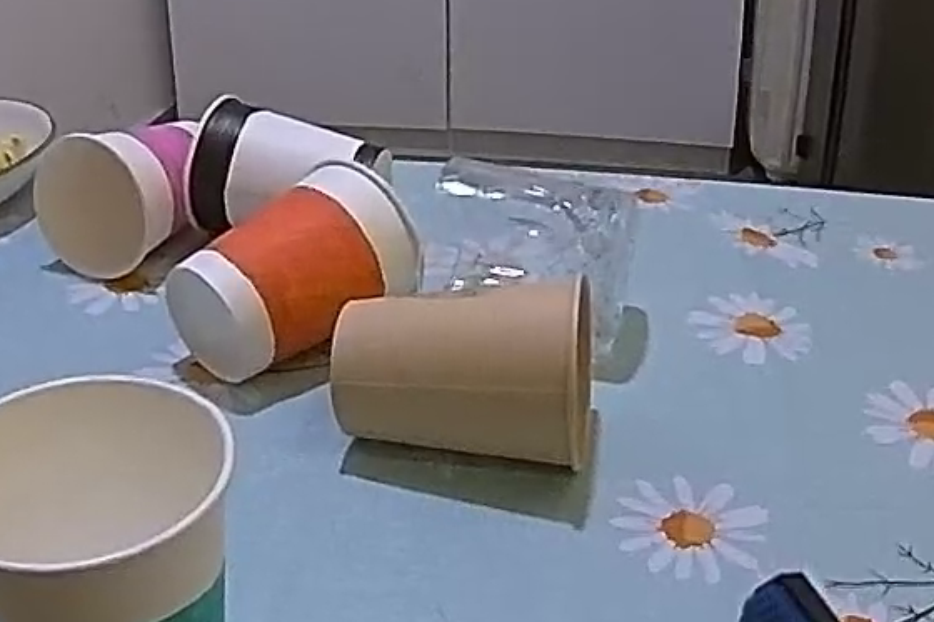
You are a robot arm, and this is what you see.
Q1. Sweeping your eyes across from the right edge, would the teal-and-white paper cup located at (75, 499) be seen after or before the midpoint? Answer in JSON.
A1. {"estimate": "after"}

Q2. As the camera sees it, on which side, left or right, is the teal-and-white paper cup located at (75, 499) free to be touched without a sideways swipe also catching the tan cup located at (456, 371)? Answer in JSON.
A2. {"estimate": "left"}

